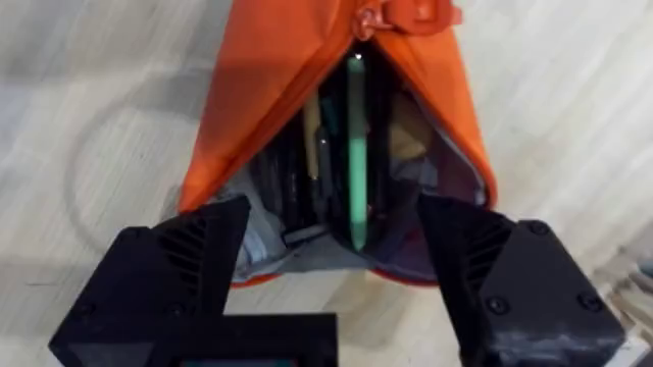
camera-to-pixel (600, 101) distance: 269 mm.
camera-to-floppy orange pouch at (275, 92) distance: 160 mm.
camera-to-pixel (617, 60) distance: 260 mm.
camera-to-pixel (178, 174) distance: 240 mm.
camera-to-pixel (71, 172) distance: 229 mm.
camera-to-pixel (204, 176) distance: 191 mm.
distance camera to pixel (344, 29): 150 mm.
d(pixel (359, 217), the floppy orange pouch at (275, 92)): 99 mm.
